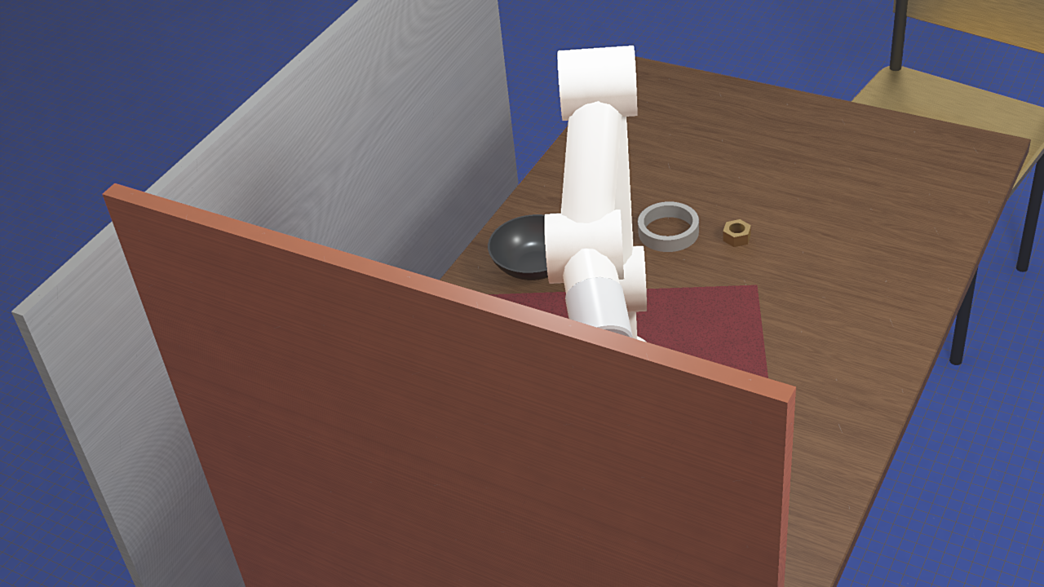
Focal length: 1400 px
<question>What's the range from the camera to the bowl at (520, 247)?</question>
<answer>2.19 m</answer>
<question>How far off is the bowl at (520, 247) from the nut at (736, 233)?</question>
<answer>0.33 m</answer>
<question>need distance point (539, 306) to point (533, 251)</question>
<answer>0.12 m</answer>
